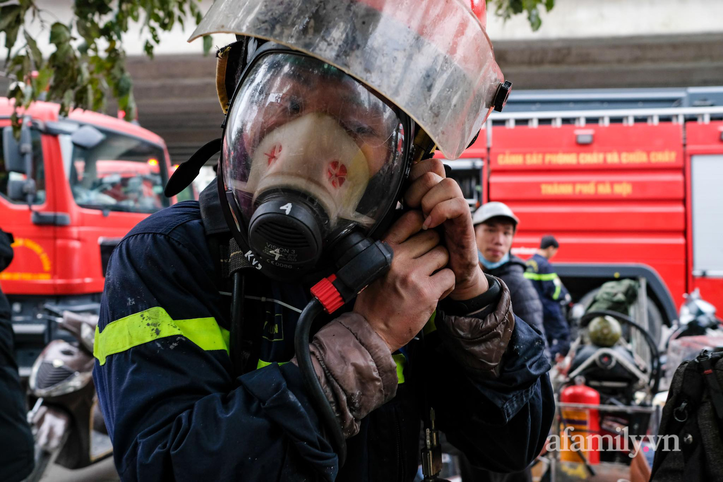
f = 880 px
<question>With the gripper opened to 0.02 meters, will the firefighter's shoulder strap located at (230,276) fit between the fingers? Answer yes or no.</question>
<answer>No</answer>
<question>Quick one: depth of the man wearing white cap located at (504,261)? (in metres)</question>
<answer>About 3.231 meters</answer>
